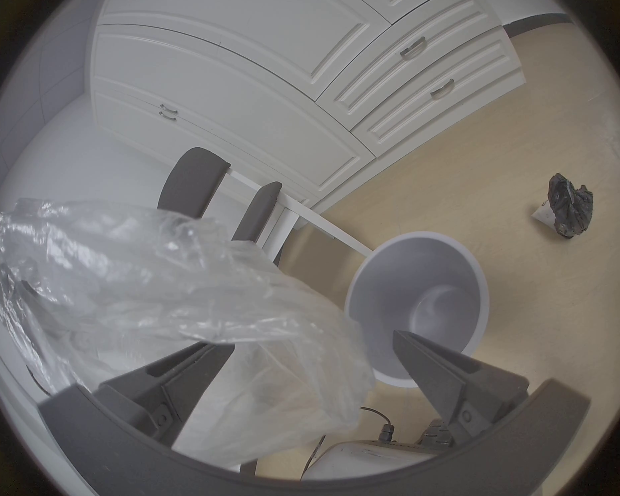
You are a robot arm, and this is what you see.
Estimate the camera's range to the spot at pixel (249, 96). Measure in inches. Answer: 21.1
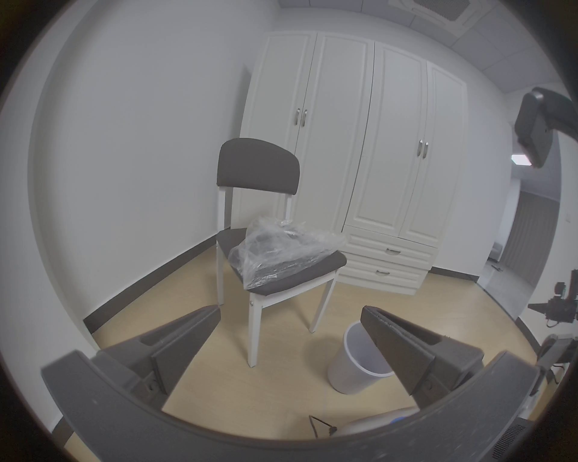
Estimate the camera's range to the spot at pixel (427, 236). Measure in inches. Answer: 34.6
